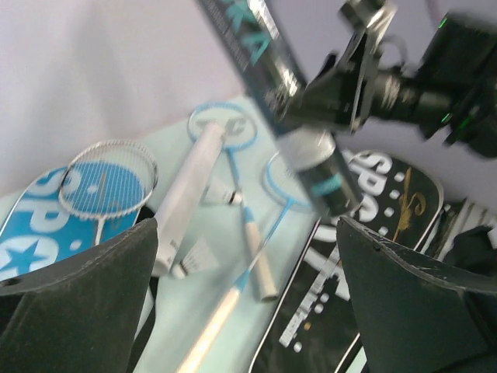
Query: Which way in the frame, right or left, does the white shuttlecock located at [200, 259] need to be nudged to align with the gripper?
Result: right
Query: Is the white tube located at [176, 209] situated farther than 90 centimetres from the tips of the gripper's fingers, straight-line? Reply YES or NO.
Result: NO
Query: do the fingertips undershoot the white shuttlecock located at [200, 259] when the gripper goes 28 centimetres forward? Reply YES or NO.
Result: NO
